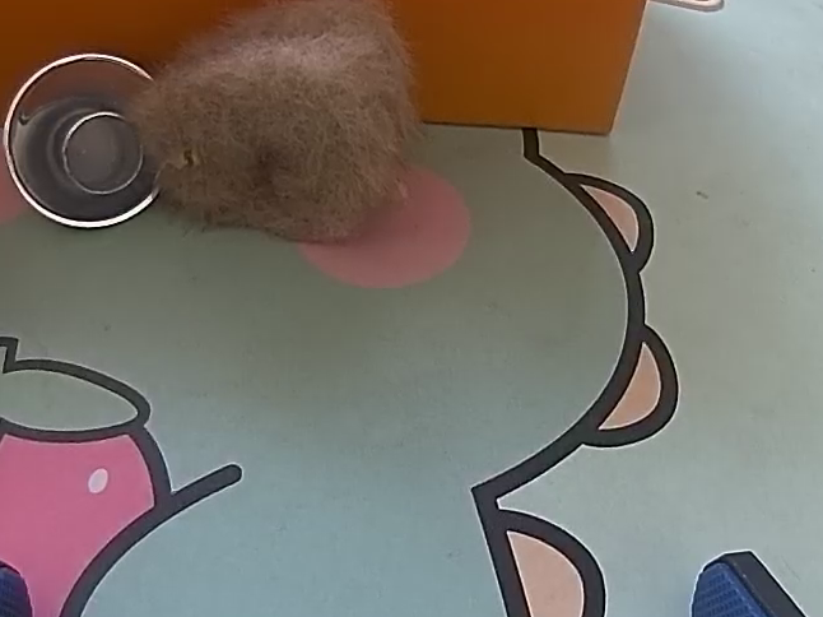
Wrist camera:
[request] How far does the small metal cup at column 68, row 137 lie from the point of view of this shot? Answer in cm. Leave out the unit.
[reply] 16.7
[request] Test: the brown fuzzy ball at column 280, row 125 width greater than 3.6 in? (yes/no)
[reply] no
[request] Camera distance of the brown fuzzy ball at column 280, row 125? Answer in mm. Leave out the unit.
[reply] 146
